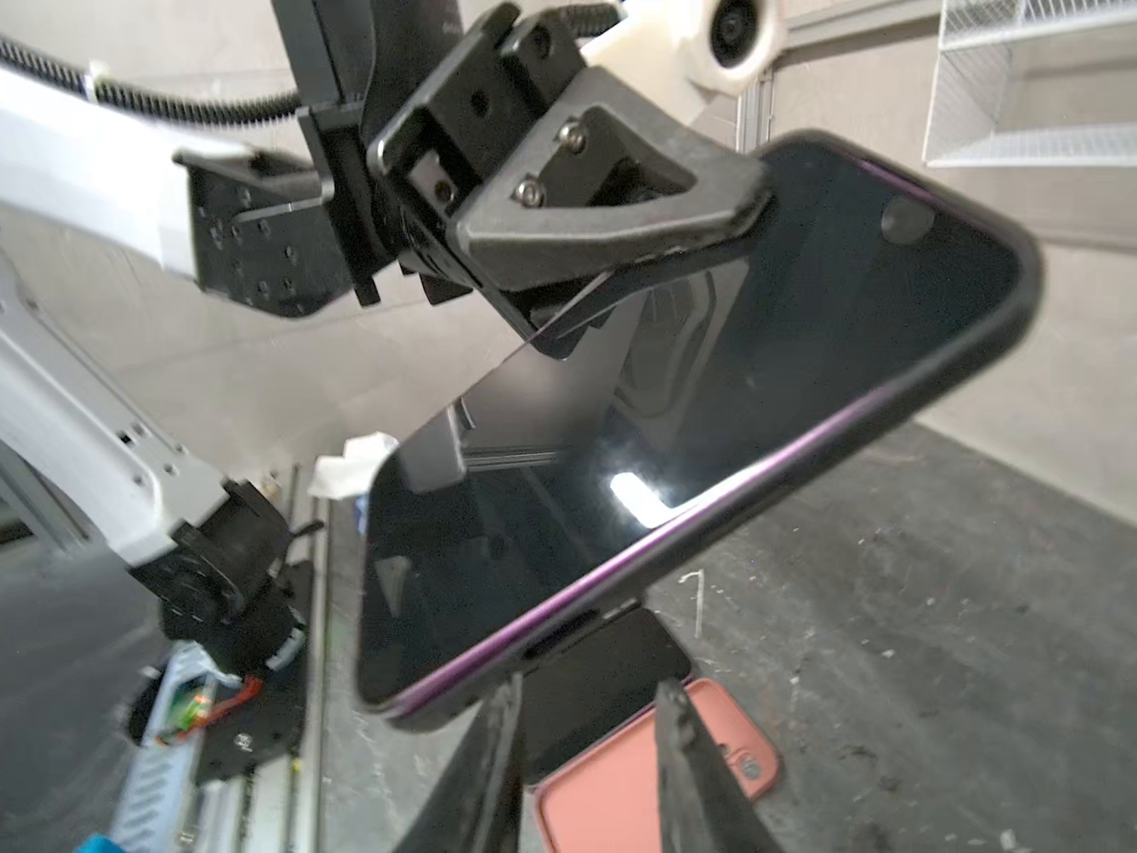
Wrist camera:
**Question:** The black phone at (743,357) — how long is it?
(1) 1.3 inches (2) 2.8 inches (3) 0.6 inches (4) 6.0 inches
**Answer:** 4

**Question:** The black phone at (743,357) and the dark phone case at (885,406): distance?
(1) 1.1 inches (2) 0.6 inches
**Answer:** 1

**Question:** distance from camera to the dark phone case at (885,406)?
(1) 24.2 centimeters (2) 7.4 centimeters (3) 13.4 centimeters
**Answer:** 2

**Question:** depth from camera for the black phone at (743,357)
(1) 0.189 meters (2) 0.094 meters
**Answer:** 2

